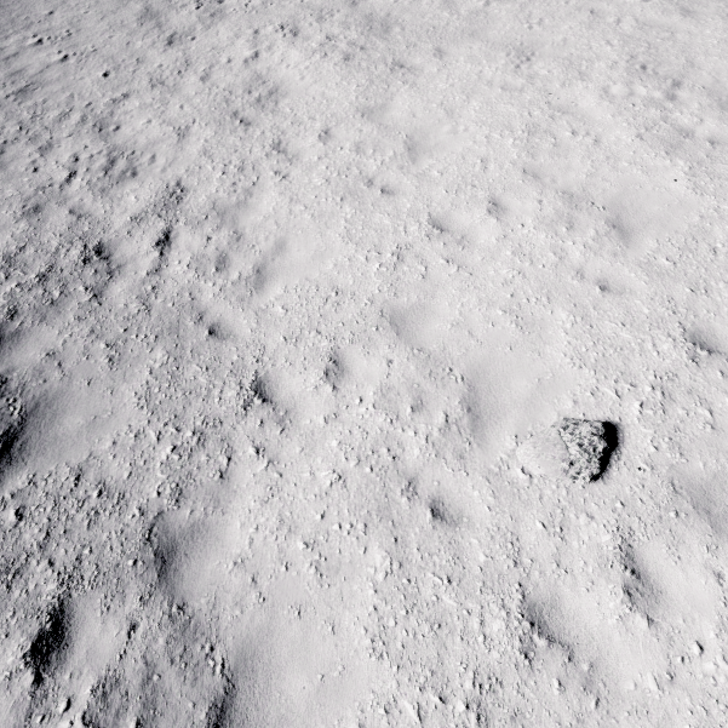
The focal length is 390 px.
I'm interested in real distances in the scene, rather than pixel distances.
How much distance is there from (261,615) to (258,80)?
11453 mm

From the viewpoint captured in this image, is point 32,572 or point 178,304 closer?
point 32,572

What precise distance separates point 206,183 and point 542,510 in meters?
8.16

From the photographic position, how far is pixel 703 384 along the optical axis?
15.9 feet

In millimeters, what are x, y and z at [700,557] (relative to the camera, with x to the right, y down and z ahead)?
(3476, 1994, 3985)

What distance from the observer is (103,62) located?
9.97 metres

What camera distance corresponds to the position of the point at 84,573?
13.9ft

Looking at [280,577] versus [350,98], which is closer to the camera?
[280,577]

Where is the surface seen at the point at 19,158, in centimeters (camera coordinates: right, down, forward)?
(-708, -425, 802)

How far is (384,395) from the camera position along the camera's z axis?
17.4 ft

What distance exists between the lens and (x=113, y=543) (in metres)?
4.41

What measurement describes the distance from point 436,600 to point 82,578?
3.76 meters

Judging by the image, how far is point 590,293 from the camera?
5730 mm

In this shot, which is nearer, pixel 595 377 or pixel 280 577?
pixel 280 577

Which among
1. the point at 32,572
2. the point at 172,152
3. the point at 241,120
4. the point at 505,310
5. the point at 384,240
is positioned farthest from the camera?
the point at 241,120

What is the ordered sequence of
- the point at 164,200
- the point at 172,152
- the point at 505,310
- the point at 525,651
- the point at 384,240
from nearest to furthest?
the point at 525,651
the point at 505,310
the point at 384,240
the point at 164,200
the point at 172,152

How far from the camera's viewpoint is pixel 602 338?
5.34 metres

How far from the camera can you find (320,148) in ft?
26.9

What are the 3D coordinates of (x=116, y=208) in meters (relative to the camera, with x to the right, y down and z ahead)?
(-4.71, -2.97, 7.41)

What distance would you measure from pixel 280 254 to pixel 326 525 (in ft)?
14.9

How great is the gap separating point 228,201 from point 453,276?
4.65 meters

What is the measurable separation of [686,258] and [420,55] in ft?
26.8

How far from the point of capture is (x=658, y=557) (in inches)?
159
